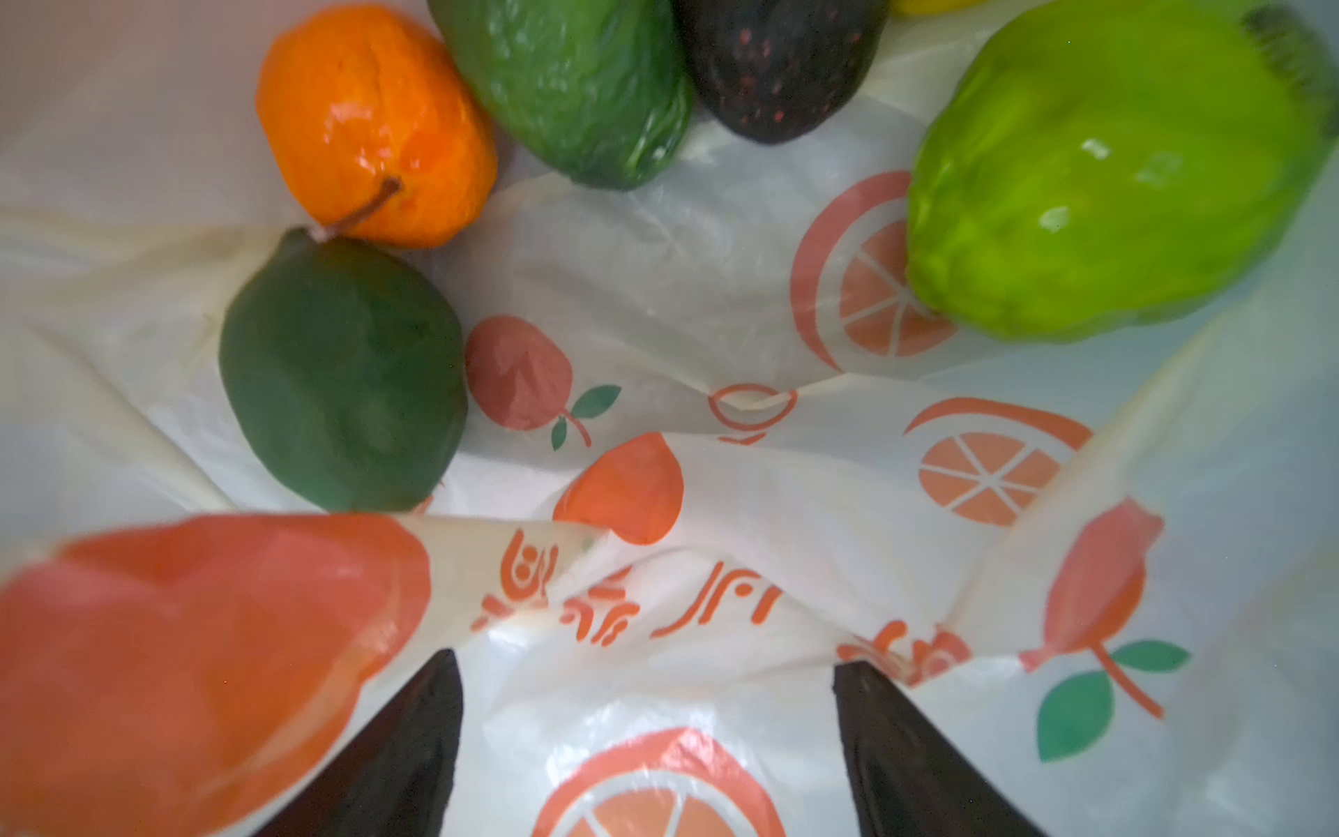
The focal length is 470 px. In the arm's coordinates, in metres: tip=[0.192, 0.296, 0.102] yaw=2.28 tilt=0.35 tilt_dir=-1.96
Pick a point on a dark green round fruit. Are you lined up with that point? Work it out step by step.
Dark green round fruit: at (339, 369)
Spot straight below the gripper: (686, 509)
Error right in the image ≈ -0.093 m
Error up in the image ≈ 0.052 m
Image right, in the arm's axes = (cos(yaw), sin(yaw)) = (cos(2.28), sin(2.28)) = (-0.651, 0.759)
Image up, in the arm's axes = (-sin(yaw), cos(yaw)) = (-0.759, -0.651)
Move = error right · image right + error up · image up = -0.093 · (-0.651, 0.759) + 0.052 · (-0.759, -0.651) = (0.021, -0.104) m
New position = tip + move = (0.192, 0.296) + (0.021, -0.104) = (0.213, 0.192) m
Length of the move = √(0.021² + (-0.104)²) = 0.106 m
Lined up (within 0.02 m)? 0.106 ≥ 0.02, so no
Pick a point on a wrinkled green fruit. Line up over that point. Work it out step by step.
Wrinkled green fruit: at (580, 80)
Spot straight below the gripper: (686, 509)
Error right in the image ≈ -0.023 m
Error up in the image ≈ 0.120 m
Image right, in the arm's axes = (cos(yaw), sin(yaw)) = (cos(2.28), sin(2.28)) = (-0.651, 0.759)
Image up, in the arm's axes = (-sin(yaw), cos(yaw)) = (-0.759, -0.651)
Move = error right · image right + error up · image up = -0.023 · (-0.651, 0.759) + 0.120 · (-0.759, -0.651) = (-0.076, -0.096) m
New position = tip + move = (0.192, 0.296) + (-0.076, -0.096) = (0.116, 0.200) m
Length of the move = √((-0.076)² + (-0.096)²) = 0.122 m
Lined up to begin with (within 0.02 m)? 0.122 ≥ 0.02, so no
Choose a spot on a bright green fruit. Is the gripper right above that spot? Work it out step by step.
Bright green fruit: at (1109, 166)
Spot straight below the gripper: (686, 509)
Error right in the image ≈ 0.091 m
Error up in the image ≈ 0.094 m
Image right, in the arm's axes = (cos(yaw), sin(yaw)) = (cos(2.28), sin(2.28)) = (-0.651, 0.759)
Image up, in the arm's axes = (-sin(yaw), cos(yaw)) = (-0.759, -0.651)
Move = error right · image right + error up · image up = 0.091 · (-0.651, 0.759) + 0.094 · (-0.759, -0.651) = (-0.131, 0.008) m
New position = tip + move = (0.192, 0.296) + (-0.131, 0.008) = (0.061, 0.304) m
Length of the move = √((-0.131)² + 0.008²) = 0.131 m
Lined up (within 0.02 m)? 0.131 ≥ 0.02, so no
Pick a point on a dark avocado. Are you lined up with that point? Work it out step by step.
Dark avocado: at (775, 65)
Spot straight below the gripper: (686, 509)
Error right in the image ≈ 0.024 m
Error up in the image ≈ 0.123 m
Image right, in the arm's axes = (cos(yaw), sin(yaw)) = (cos(2.28), sin(2.28)) = (-0.651, 0.759)
Image up, in the arm's axes = (-sin(yaw), cos(yaw)) = (-0.759, -0.651)
Move = error right · image right + error up · image up = 0.024 · (-0.651, 0.759) + 0.123 · (-0.759, -0.651) = (-0.109, -0.062) m
New position = tip + move = (0.192, 0.296) + (-0.109, -0.062) = (0.083, 0.234) m
Length of the move = √((-0.109)² + (-0.062)²) = 0.125 m
Lined up (within 0.02 m)? 0.125 ≥ 0.02, so no
